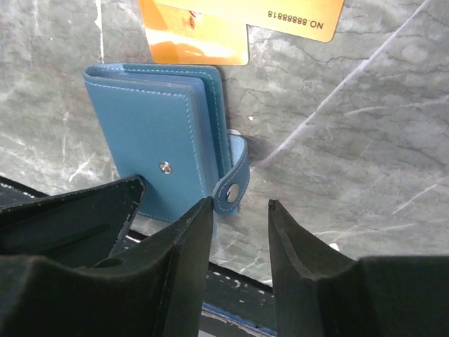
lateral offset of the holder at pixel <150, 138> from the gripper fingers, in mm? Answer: 49 mm left.
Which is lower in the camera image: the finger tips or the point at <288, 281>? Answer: The point at <288, 281>.
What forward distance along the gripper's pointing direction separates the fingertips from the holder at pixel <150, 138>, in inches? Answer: Approximately 1.5 in.
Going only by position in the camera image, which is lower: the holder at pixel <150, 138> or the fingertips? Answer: The fingertips.
